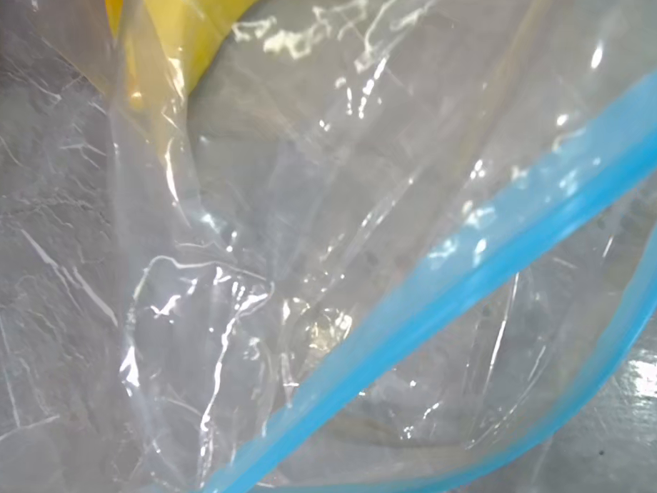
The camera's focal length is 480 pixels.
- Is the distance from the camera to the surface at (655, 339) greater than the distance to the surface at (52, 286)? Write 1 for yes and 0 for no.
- 0
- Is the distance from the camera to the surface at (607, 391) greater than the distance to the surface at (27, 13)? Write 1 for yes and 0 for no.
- 0
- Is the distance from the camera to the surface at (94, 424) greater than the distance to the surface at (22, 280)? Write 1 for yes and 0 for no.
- 0
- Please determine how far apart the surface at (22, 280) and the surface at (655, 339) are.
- It's about 272 mm.
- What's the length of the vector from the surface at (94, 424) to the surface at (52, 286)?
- About 67 mm apart.
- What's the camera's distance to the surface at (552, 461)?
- Estimated at 133 mm.
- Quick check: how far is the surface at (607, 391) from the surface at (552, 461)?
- Close to 27 mm.
